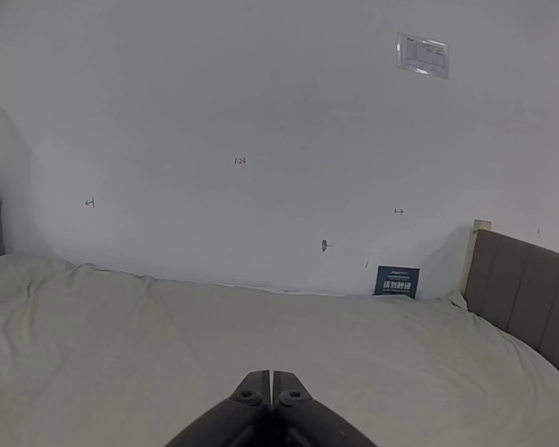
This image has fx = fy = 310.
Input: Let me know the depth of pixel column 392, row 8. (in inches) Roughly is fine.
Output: 40 inches
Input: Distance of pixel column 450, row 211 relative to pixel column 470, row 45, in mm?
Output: 730 millimetres
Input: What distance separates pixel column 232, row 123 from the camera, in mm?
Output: 1103 millimetres
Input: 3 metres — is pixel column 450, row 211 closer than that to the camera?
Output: Yes
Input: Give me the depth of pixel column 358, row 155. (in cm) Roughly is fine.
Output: 111 centimetres
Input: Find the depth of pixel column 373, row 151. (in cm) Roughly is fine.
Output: 110 centimetres
